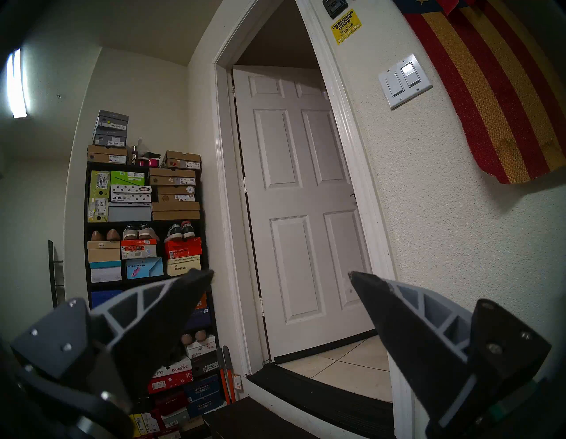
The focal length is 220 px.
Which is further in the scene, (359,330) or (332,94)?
(359,330)

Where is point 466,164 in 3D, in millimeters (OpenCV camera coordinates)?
(387, -113, 393)

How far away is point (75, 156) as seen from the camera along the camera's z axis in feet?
4.185

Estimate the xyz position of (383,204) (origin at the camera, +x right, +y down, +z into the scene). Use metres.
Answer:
(0.263, -0.036, 0.542)

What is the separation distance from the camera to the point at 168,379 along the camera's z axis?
1075 millimetres

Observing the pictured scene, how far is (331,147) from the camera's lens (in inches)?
58.37

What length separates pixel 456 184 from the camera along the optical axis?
0.410m

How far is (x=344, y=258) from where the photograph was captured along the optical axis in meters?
1.314

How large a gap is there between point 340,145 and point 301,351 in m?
1.346

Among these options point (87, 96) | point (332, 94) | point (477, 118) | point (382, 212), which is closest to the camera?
point (477, 118)

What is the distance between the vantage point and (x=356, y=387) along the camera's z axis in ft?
2.501

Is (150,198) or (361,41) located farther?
(150,198)

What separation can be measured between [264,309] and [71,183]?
1.541 meters

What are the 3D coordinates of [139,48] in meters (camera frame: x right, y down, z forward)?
(-1.354, -1.631, 1.673)

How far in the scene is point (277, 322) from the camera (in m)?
1.166

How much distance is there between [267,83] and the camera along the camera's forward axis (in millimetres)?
1514

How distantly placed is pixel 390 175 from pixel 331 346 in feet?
3.504

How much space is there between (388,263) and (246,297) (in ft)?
2.821

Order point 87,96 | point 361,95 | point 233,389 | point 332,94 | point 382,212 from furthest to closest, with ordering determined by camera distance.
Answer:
point 87,96, point 233,389, point 332,94, point 361,95, point 382,212

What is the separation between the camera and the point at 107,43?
1482 mm

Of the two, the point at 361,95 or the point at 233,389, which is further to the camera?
the point at 233,389

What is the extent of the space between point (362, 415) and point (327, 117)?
1.695m

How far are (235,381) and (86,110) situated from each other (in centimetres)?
221.9
